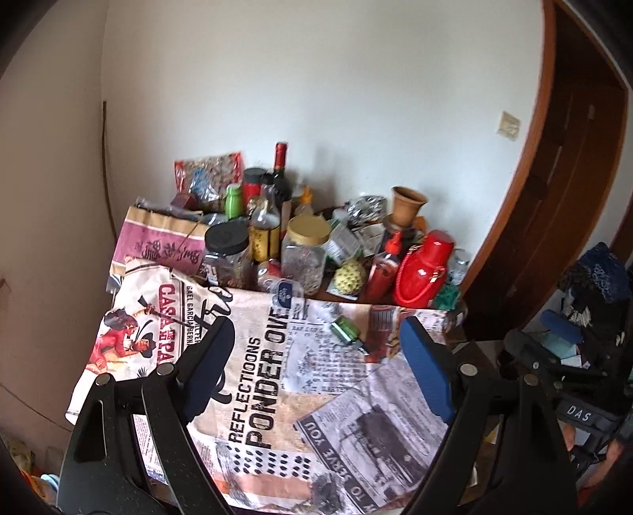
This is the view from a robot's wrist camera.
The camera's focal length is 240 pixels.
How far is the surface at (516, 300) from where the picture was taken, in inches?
50.1 in
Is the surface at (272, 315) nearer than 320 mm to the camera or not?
no
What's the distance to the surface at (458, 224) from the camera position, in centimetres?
77.5 cm
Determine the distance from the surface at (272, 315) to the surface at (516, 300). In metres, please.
1.708 m
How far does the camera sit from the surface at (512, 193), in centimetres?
65.0 cm
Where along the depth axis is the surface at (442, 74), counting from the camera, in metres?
0.471 m
